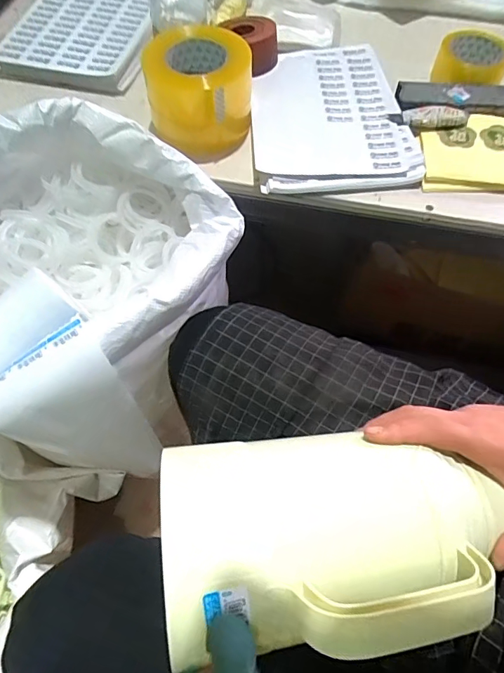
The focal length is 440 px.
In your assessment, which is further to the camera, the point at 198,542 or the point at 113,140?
the point at 113,140

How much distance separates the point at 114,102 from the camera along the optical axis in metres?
0.678

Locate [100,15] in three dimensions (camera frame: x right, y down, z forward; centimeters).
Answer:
(-25.5, -53.9, 73.3)

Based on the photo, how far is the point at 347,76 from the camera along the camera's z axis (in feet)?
2.209

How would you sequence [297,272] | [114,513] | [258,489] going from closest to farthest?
1. [258,489]
2. [114,513]
3. [297,272]

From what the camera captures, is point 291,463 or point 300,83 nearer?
point 291,463

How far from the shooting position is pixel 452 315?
87.4cm

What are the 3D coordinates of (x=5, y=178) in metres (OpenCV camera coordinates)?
(-0.336, -0.214, 0.594)

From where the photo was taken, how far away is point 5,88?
27.38 inches

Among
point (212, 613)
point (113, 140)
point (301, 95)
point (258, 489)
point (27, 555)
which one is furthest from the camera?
point (301, 95)

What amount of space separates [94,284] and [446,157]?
493 millimetres

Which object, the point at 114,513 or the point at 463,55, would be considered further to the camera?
the point at 114,513

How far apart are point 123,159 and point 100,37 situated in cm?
32.9

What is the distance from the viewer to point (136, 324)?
427 mm

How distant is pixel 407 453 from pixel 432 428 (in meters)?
0.025

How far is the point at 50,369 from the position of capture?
392 mm

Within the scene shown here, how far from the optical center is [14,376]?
389mm

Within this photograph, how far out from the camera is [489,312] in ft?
2.766

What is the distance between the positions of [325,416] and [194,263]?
0.681 feet

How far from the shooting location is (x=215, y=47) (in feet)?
1.933

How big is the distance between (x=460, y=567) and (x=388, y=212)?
421mm

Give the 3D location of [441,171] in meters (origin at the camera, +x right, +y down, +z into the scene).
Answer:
(0.246, -0.214, 0.566)

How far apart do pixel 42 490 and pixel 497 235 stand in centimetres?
74.6
